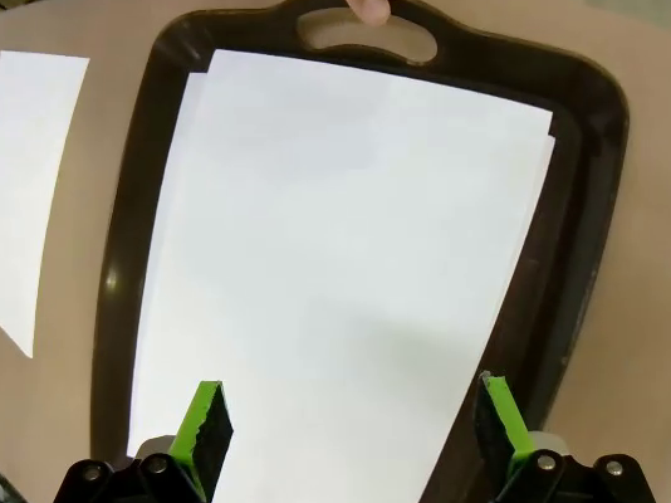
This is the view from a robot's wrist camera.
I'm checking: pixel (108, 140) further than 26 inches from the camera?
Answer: no
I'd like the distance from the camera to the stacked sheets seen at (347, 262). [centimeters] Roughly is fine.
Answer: 25
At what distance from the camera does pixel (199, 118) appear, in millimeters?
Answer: 286
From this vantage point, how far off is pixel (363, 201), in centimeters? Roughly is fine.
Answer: 25
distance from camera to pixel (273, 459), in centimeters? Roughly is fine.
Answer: 27
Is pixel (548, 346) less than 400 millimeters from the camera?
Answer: yes
